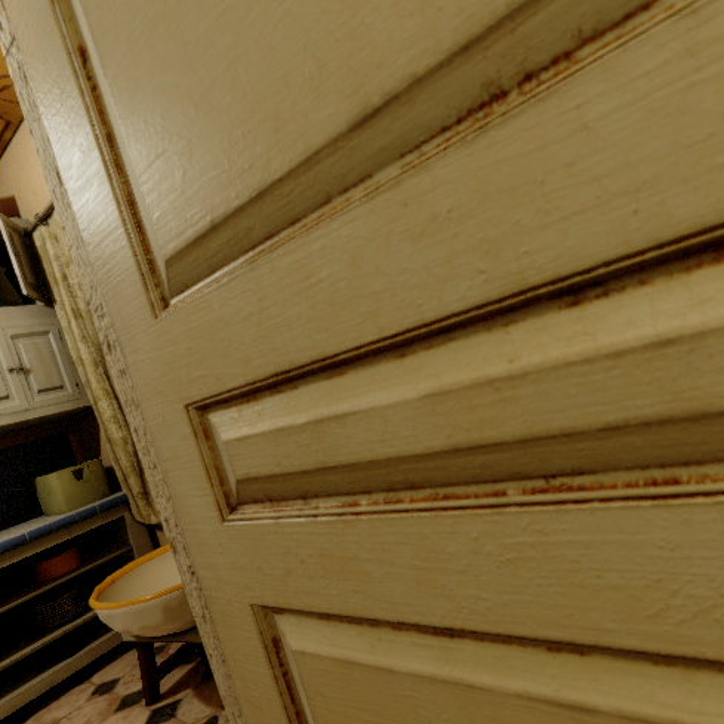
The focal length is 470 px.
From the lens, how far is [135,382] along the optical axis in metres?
0.89

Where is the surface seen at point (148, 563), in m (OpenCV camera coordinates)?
(-0.99, 0.94, 2.13)

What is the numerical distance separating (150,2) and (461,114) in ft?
1.61

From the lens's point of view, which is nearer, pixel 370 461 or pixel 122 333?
pixel 370 461

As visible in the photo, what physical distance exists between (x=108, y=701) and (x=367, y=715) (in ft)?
6.68

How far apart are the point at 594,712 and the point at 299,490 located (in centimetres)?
45

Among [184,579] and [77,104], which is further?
[184,579]

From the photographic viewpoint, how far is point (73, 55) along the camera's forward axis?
819 mm

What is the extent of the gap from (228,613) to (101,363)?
6.33 feet

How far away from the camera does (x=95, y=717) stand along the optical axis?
193 centimetres

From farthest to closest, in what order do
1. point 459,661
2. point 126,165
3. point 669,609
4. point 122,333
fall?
point 122,333
point 126,165
point 459,661
point 669,609

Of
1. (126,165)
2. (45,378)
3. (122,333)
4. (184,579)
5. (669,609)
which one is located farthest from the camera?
(45,378)

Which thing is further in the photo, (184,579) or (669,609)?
(184,579)

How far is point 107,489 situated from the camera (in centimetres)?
272

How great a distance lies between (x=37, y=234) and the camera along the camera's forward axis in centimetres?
264

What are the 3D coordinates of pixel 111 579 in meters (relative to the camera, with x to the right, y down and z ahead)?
(-1.07, 0.94, 1.97)

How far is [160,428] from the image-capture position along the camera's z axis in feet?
2.83

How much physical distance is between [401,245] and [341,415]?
0.22m

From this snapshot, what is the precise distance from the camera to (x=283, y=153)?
1.93 ft

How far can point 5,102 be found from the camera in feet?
8.41

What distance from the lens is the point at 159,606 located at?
5.22 feet

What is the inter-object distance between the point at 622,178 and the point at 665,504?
0.28 m

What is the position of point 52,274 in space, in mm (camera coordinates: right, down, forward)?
(-1675, -459, 2630)
